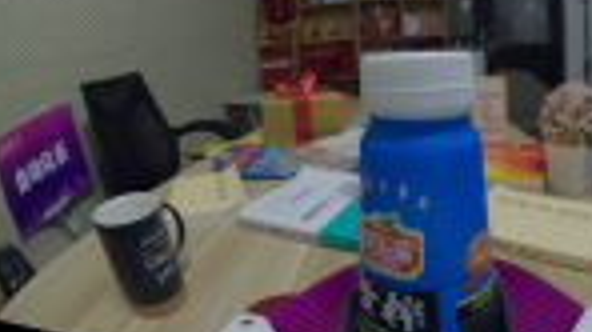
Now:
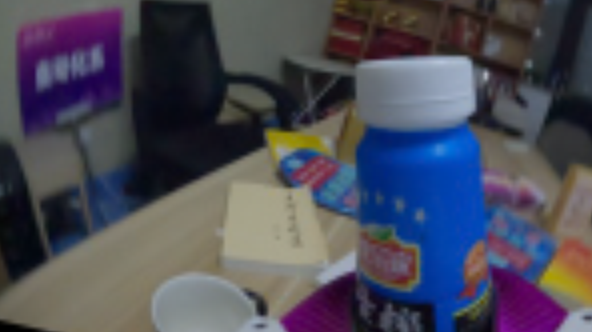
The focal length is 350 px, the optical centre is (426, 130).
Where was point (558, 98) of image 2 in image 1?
[490, 51]
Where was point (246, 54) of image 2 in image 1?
[186, 107]
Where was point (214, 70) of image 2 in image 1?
[161, 128]
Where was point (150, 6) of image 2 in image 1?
[90, 90]
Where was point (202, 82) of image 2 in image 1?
[154, 142]
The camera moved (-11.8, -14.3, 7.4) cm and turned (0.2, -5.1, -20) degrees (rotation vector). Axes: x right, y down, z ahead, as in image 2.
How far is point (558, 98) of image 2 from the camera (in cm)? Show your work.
Same point in image 1: (490, 51)
Lens distortion: too large to triangulate
Depth ≈ 330.6 cm
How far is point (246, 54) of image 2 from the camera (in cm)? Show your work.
Same point in image 1: (186, 107)
Lens distortion: too large to triangulate
Depth ≈ 201.0 cm
